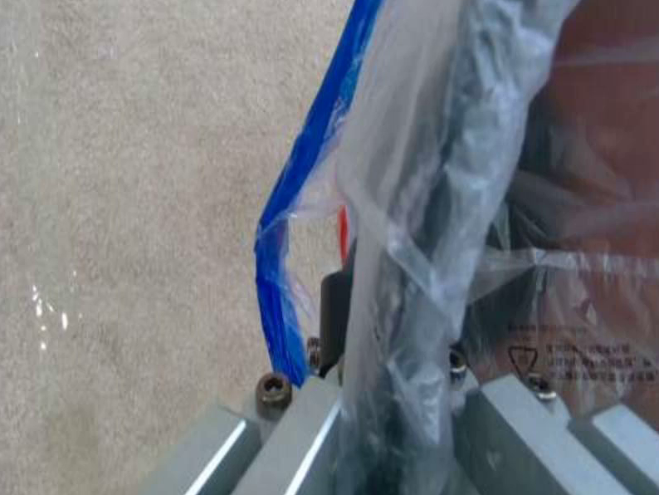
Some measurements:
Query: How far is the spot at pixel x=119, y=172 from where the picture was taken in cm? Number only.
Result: 40.4
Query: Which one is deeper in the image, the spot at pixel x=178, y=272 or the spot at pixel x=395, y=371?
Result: spot at pixel x=178, y=272
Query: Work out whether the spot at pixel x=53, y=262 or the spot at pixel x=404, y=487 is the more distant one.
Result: spot at pixel x=53, y=262
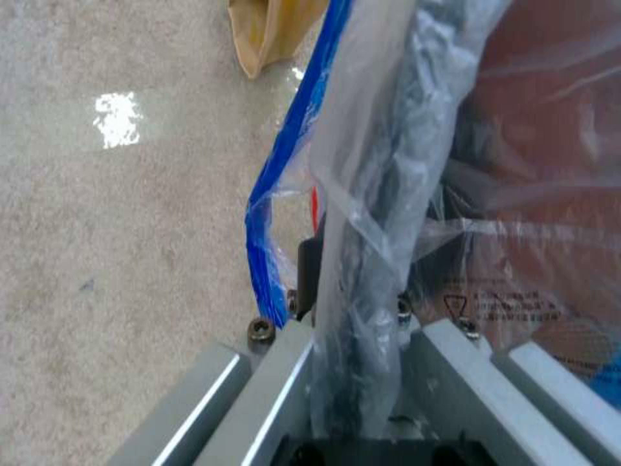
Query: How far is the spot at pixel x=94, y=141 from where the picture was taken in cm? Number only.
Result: 34.6
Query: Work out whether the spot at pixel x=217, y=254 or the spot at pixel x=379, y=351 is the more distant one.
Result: spot at pixel x=217, y=254
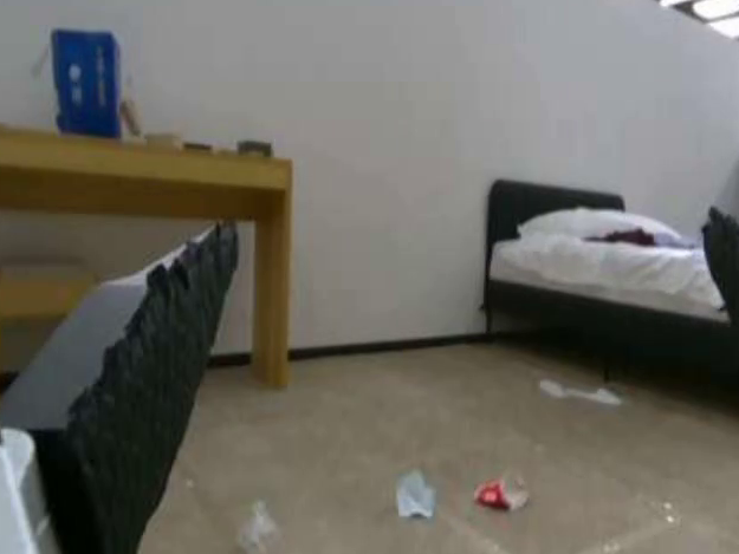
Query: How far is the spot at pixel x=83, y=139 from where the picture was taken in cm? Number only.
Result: 228.9
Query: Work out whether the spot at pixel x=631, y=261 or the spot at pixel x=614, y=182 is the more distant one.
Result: spot at pixel x=614, y=182
